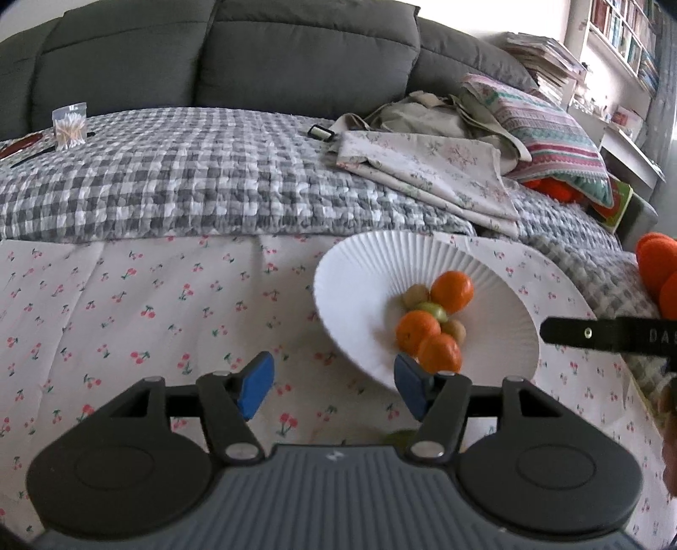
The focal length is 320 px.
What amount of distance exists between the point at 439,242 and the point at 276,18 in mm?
767

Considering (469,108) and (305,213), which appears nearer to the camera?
(305,213)

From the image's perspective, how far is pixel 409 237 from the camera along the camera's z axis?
1.099ft

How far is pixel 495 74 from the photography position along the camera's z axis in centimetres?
77.3

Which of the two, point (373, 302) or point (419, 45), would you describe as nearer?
point (373, 302)

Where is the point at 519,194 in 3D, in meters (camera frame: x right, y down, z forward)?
(0.368, -0.178, 0.531)

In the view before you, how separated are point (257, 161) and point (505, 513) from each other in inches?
16.58

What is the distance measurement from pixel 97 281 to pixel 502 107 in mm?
791

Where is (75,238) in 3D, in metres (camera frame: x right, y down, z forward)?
(-0.311, -0.055, 0.279)

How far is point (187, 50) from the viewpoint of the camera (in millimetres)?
595

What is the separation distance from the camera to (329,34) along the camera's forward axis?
0.640m

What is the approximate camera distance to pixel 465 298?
276 mm

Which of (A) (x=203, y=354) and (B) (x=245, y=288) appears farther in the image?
(B) (x=245, y=288)

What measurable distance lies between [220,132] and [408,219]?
1.152ft

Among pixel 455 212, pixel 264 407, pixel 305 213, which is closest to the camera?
pixel 264 407

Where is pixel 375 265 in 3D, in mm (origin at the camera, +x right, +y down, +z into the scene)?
(40, -18, 307)

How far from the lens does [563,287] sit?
1.141 feet

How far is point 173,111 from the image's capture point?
0.588m

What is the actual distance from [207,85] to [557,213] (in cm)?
88.3

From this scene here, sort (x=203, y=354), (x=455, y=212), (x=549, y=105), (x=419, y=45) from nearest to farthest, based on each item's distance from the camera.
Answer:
(x=203, y=354) < (x=455, y=212) < (x=549, y=105) < (x=419, y=45)

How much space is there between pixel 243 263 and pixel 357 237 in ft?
0.387

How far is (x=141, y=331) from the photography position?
0.227m

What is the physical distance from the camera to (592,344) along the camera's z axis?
0.141m
